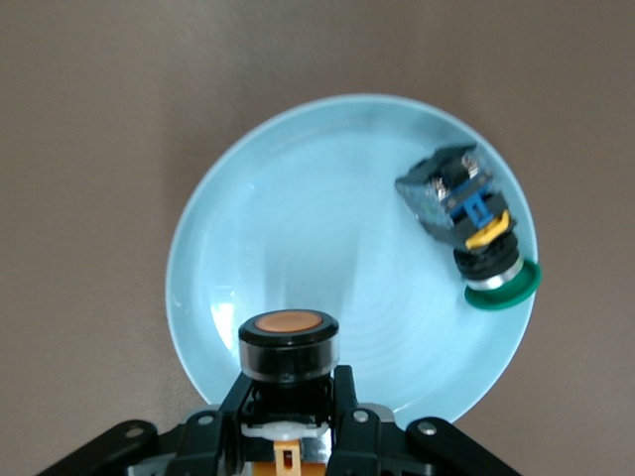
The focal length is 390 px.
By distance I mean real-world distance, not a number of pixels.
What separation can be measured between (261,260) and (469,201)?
0.10 m

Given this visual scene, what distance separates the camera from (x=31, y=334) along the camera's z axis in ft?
0.60

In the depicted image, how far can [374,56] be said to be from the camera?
181 millimetres

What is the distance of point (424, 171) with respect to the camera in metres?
0.17

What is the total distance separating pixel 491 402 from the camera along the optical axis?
23.4 cm

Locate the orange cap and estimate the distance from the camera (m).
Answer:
(289,323), 0.145 m

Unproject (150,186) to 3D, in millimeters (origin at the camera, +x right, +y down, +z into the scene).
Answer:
(-79, -26, 177)

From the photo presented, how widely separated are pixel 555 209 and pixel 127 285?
9.04 inches

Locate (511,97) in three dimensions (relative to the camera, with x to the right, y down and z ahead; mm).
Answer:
(98, -74, 196)

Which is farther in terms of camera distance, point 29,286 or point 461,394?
point 461,394

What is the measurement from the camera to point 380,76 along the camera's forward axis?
0.18 meters

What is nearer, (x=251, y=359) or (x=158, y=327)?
(x=251, y=359)

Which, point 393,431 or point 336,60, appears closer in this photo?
point 393,431

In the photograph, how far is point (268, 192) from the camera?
0.18 m

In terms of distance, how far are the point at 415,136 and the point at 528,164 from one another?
7.1 centimetres

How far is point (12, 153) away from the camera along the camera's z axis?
0.17m

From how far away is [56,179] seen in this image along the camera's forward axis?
17.0cm
